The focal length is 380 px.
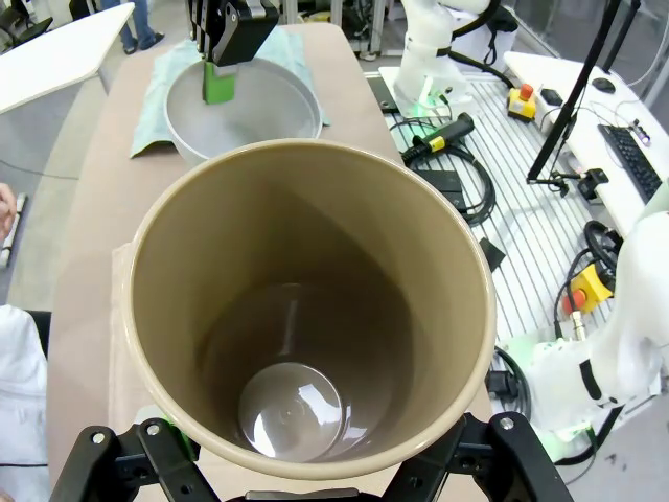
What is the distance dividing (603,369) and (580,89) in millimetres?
460

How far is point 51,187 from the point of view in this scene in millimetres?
1747

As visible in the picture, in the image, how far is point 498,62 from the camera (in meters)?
2.086

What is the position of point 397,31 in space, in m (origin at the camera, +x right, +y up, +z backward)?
(0.567, 1.809, -2.620)

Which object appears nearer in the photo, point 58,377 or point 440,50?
point 58,377

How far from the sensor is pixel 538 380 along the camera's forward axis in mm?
513

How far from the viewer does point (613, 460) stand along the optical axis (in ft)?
1.556

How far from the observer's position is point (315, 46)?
83.0 centimetres

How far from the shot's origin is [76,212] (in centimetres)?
56.5

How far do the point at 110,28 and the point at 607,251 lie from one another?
1604 mm

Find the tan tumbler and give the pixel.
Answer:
[308, 314]

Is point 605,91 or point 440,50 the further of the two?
point 605,91

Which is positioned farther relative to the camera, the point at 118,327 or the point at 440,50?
the point at 440,50

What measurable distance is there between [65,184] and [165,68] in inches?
58.55

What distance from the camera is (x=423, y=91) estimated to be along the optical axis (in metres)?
0.882

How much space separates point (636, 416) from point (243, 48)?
33.68 inches

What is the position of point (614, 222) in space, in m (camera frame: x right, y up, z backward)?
(0.702, 0.090, -0.738)

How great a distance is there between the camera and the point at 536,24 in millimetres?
2807
